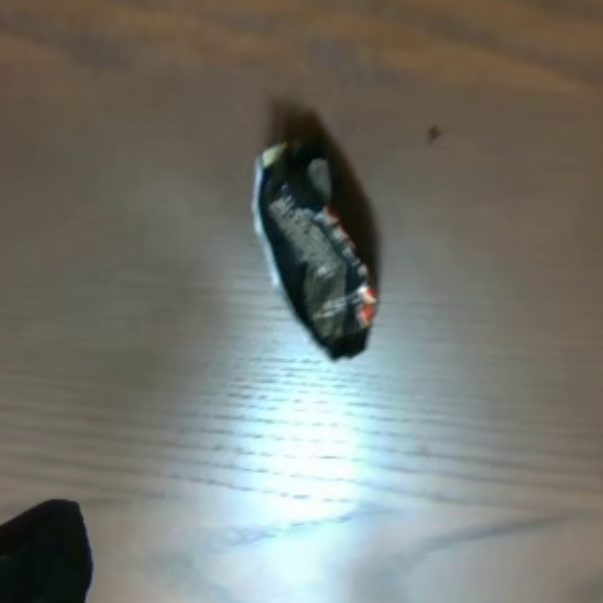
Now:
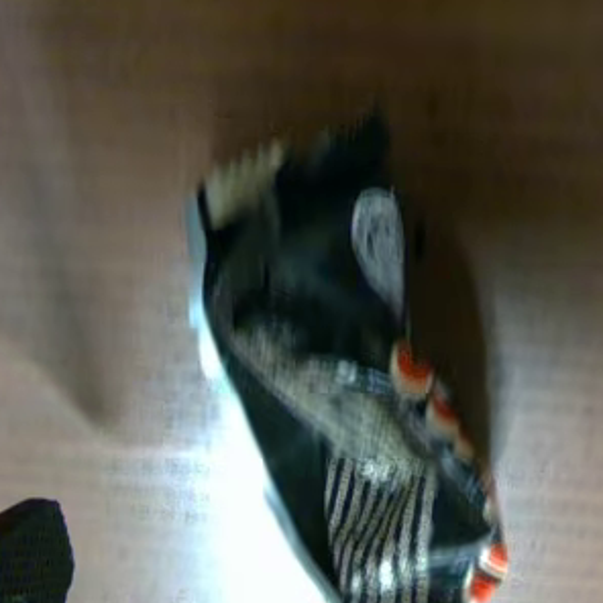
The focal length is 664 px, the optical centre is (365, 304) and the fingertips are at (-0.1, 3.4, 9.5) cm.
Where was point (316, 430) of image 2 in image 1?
[301, 250]
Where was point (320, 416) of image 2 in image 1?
[301, 240]
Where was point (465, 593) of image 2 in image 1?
[359, 310]
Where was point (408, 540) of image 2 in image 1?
[336, 293]
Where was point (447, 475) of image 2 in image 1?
[347, 259]
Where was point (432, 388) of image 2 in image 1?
[340, 220]
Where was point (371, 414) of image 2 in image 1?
[319, 236]
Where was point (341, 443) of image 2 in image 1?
[310, 254]
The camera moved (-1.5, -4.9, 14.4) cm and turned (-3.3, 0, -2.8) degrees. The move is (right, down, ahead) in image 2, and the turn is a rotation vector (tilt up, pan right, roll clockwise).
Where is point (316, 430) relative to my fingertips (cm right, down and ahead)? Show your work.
Same point in image 1: (301, 250)
Lens distortion: small
Corrected for the turn = (301, 250) rotated by (3.3, 0, 2.8) degrees = (304, 208)
Parallax in y = 208 - 430 = -222 px
Pixels from centre = 208 - 304 = -96 px
Depth = (focal length · move down - pixels from centre · move ahead) / parallax = (664 · (-4.9) - (-96) · 14.4) / (-222) = (-3253.6 - (-1382.4)) / (-222) = -1871.2 / (-222) = 8.4 cm
Right of the camera = (x - centre x) · depth / focal length = (316 - 365) · 8.4 / 664 = -0.6 cm
Down from the camera = (y - centre y) · depth / focal length = (430 - 304) · 8.4 / 664 = 1.6 cm
From the fingertips = (right, down, depth) - fingertips = (-0.6, 1.6, 8.4) - (-0.1, 3.4, 9.5) = (-0.5, -1.8, -1.1) cm
Would the fingertips close on that exact spot? no
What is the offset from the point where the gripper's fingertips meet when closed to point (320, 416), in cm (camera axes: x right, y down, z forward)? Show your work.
Same point in image 1: (301, 240)
Lens distortion: small
Corrected for the turn = (301, 240) rotated by (3.3, 0, 2.8) degrees = (305, 198)
Parallax in y = 198 - 416 = -218 px
Pixels from centre = 198 - 304 = -106 px
Depth = (focal length · move down - pixels from centre · move ahead) / parallax = (664 · (-4.9) - (-106) · 14.4) / (-218) = (-3253.6 - (-1526.4)) / (-218) = -1727.2 / (-218) = 7.9 cm
Right of the camera = (x - centre x) · depth / focal length = (320 - 365) · 7.9 / 664 = -0.5 cm
Down from the camera = (y - centre y) · depth / focal length = (416 - 304) · 7.9 / 664 = 1.3 cm
From the fingertips = (right, down, depth) - fingertips = (-0.5, 1.3, 7.9) - (-0.1, 3.4, 9.5) = (-0.4, -2.1, -1.6) cm
Would the fingertips close on that exact spot? no
